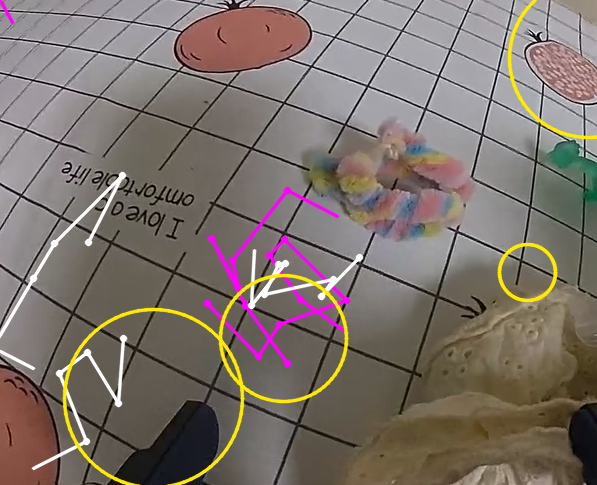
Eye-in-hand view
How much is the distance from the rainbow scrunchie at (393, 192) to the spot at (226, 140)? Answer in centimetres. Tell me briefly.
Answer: Roughly 7.9 centimetres in a straight line.
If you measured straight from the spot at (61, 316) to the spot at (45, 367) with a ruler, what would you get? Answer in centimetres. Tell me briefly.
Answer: Looks like 1.9 centimetres.
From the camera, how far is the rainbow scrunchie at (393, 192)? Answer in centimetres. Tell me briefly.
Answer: Close to 12.2 centimetres.
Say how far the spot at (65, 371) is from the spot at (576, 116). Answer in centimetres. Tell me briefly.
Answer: Around 27.4 centimetres.
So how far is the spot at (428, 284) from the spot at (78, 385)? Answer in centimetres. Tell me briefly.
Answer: 12.8 centimetres or so.
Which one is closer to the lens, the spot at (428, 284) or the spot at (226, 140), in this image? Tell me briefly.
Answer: I'd say the spot at (428, 284).
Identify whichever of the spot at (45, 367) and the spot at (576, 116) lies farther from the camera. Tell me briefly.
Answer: The spot at (576, 116) lies farther out.
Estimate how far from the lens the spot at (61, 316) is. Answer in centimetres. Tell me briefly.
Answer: 13.3 centimetres, roughly.
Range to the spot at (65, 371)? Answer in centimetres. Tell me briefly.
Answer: Looks like 12.4 centimetres.
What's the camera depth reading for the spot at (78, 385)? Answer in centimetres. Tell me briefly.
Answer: It's roughly 12.2 centimetres from the lens.
